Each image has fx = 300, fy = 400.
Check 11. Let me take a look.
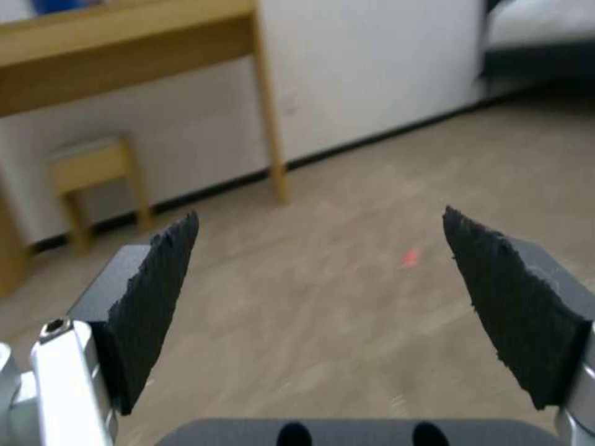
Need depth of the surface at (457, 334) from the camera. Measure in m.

0.72 m.

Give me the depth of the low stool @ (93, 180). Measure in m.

1.50 m.

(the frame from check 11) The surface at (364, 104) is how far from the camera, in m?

2.01 m.

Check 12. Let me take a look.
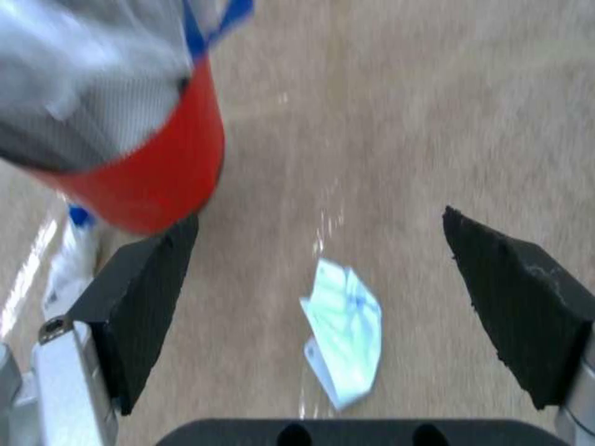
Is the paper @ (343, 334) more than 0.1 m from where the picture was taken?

Yes.

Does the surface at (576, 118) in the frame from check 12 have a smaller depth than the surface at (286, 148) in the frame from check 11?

Yes.

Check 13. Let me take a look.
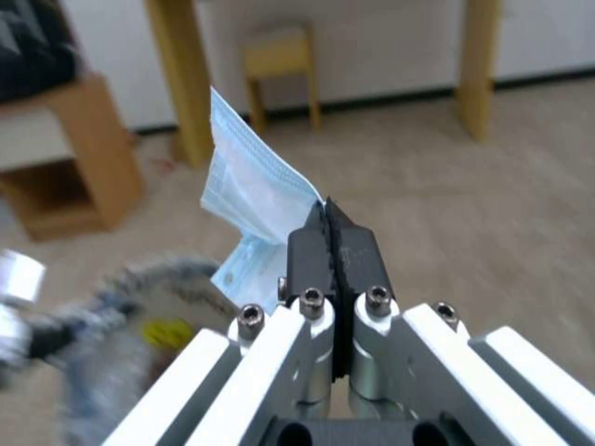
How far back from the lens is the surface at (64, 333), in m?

0.34 m.

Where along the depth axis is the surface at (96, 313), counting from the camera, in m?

0.38 m.

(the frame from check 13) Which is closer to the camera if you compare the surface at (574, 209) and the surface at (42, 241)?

The surface at (574, 209).

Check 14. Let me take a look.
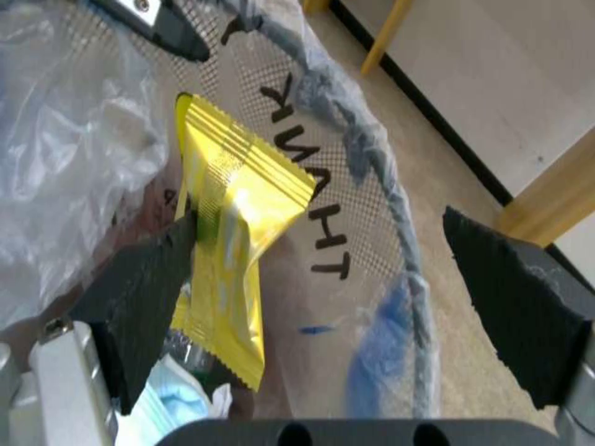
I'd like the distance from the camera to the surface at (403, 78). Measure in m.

1.39 m.

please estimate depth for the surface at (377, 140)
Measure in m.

0.18 m.

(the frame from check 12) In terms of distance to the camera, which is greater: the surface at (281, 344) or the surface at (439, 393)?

The surface at (281, 344).

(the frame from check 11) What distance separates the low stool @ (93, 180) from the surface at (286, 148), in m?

1.07 m.

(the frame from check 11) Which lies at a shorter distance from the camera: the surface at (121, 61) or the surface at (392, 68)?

The surface at (121, 61).

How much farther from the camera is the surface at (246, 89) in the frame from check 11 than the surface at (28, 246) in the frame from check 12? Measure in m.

1.25 m.

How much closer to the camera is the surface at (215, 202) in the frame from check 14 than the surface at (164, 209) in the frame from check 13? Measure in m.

1.23 m.

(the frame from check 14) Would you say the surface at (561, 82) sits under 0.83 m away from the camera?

No.

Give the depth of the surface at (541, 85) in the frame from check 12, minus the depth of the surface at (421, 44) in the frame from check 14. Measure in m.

-0.93 m.

